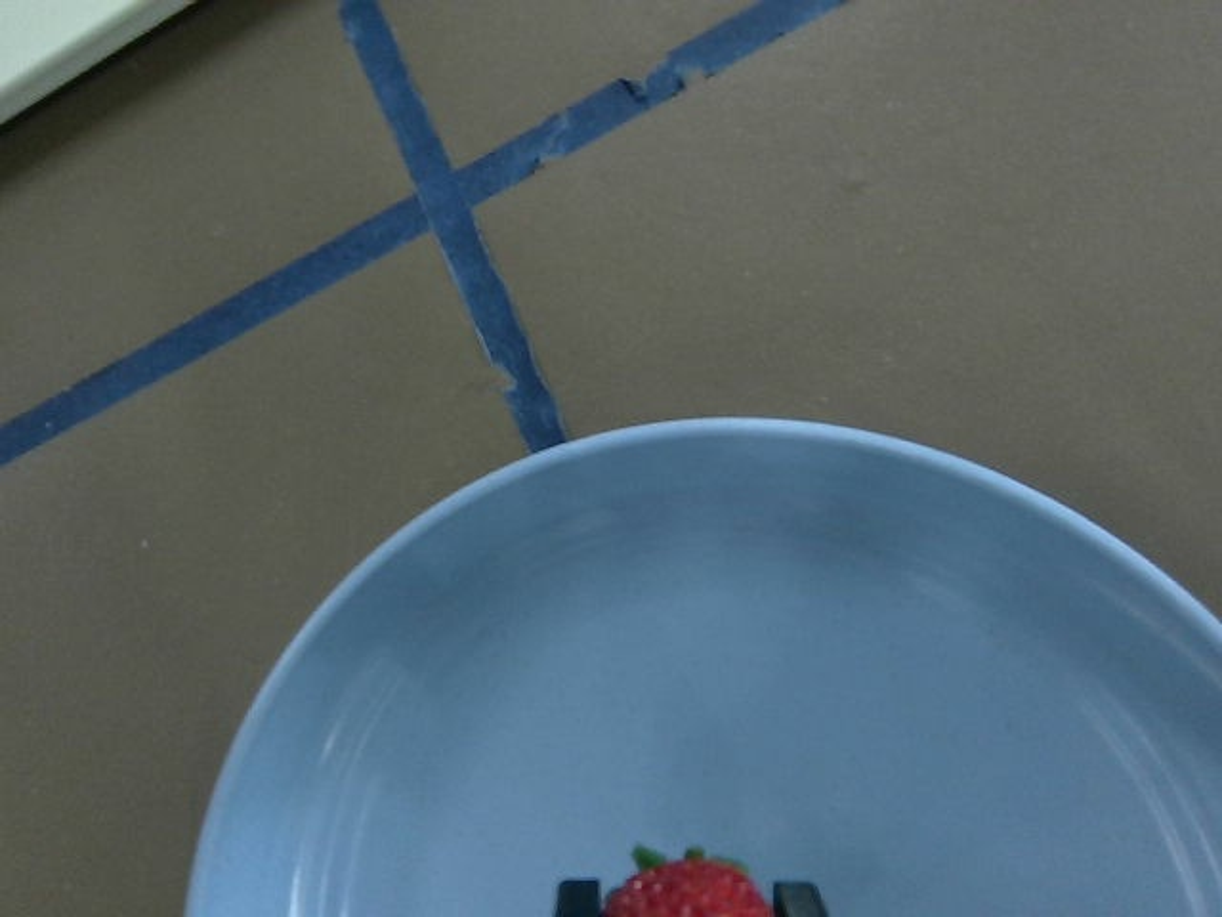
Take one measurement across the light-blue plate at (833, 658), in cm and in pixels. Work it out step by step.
Physical size ≈ 8.1 cm
Edge pixels: (705, 421), (705, 845)
Size in pixels = 845 − 421 = 424 px
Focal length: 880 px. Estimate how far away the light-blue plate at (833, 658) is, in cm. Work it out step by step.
Distance = focal length × physical size ÷ size in pixels = 880 × 8.1 ÷ 424 = 16.8 cm
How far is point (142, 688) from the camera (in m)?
0.202
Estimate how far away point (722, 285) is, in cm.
18.2
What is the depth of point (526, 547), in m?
0.172
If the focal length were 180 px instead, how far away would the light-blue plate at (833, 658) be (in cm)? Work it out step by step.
Distance = focal length × physical size ÷ size in pixels = 180 × 8.1 ÷ 424 = 3.4 cm
